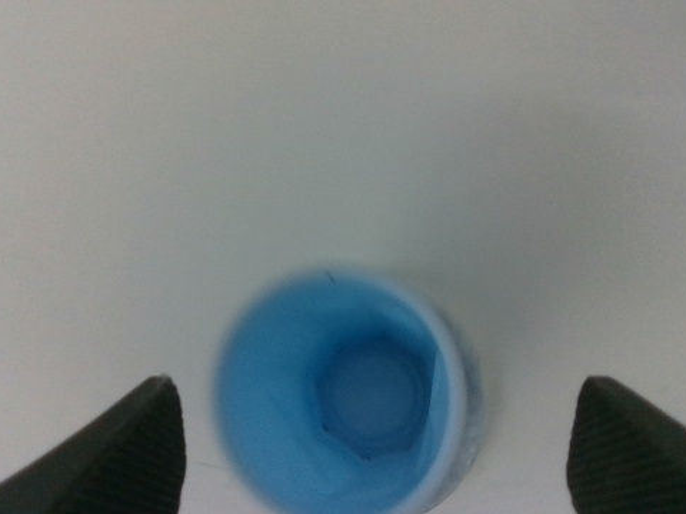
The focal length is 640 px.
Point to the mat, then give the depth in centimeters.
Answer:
(640, 257), 24.2 centimeters

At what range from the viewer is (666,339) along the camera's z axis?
23.6 centimetres

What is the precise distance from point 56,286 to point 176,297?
0.057m

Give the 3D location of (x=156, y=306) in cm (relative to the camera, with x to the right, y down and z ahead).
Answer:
(-8.0, 2.1, 27.6)

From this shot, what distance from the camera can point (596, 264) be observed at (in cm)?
24.5

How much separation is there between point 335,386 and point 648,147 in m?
0.150

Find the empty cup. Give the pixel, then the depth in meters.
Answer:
(348,389), 0.249 meters

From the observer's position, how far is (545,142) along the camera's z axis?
256mm

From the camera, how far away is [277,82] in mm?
284

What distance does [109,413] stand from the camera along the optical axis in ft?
0.329

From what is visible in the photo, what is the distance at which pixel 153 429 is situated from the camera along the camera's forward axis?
0.337 feet

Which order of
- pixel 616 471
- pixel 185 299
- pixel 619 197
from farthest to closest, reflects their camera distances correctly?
pixel 185 299
pixel 619 197
pixel 616 471

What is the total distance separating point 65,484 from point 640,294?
0.216 m

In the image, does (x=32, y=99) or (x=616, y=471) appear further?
(x=32, y=99)

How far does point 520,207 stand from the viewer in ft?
0.833

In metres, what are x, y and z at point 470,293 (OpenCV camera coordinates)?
(0.050, 0.014, 0.252)

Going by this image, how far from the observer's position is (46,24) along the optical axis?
0.311 metres

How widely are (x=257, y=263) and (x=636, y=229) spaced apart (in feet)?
0.487

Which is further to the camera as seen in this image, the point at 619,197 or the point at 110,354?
the point at 110,354
